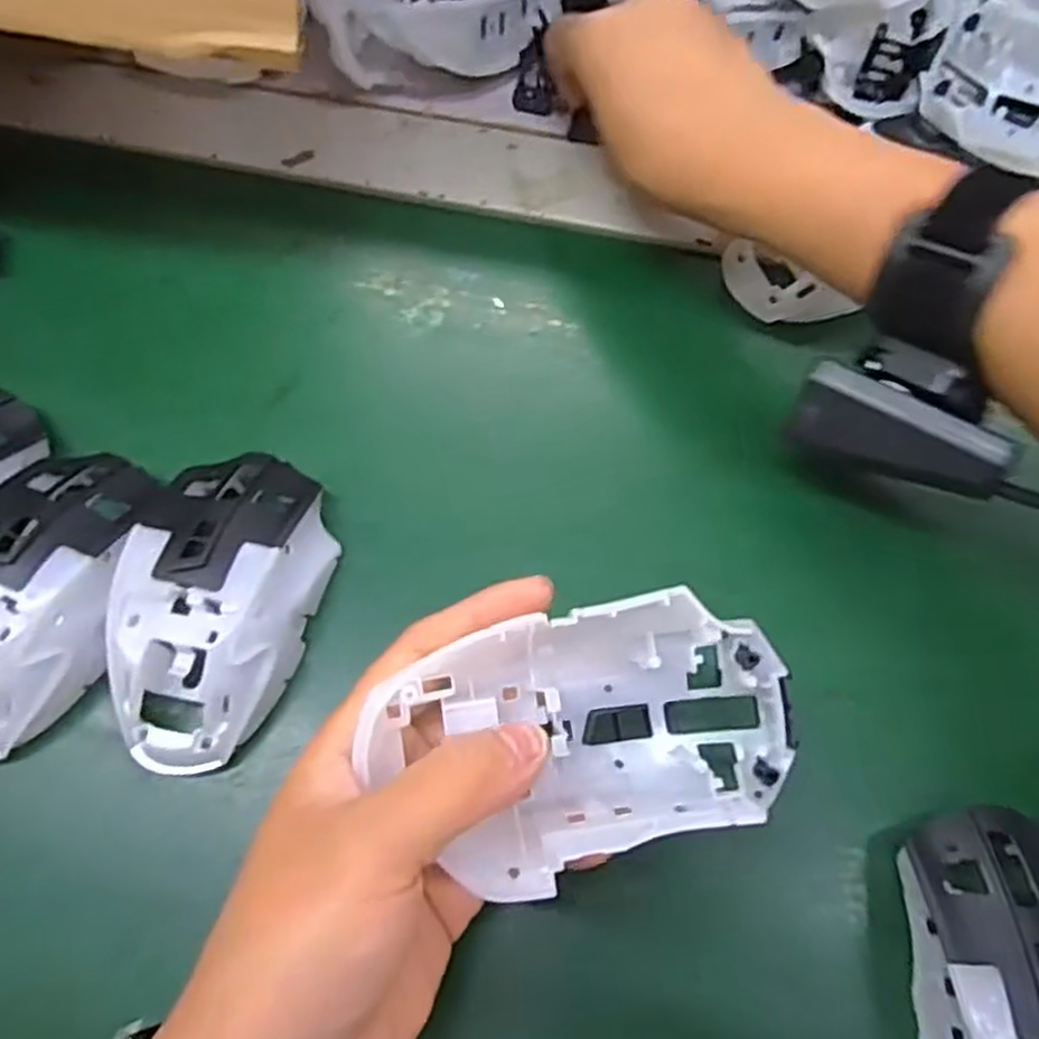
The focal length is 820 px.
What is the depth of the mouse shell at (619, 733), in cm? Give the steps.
Edges: (360, 783), (770, 641)
Physical size ~ 11.7 cm
Apparent size = sqrt((770 - 360)**2 + (783 - 641)**2) = 434 px
Distance = focal length * physical size / apparent size = 820 * 11.7 / 434 = 22.1 cm
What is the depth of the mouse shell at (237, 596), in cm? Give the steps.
Edges: (268, 454), (149, 771)
Physical size ~ 11.8 cm
Apparent size = sqrt((268 - 149)**2 + (771 - 454)**2) = 339 px
Distance = focal length * physical size / apparent size = 820 * 11.8 / 339 = 28.5 cm
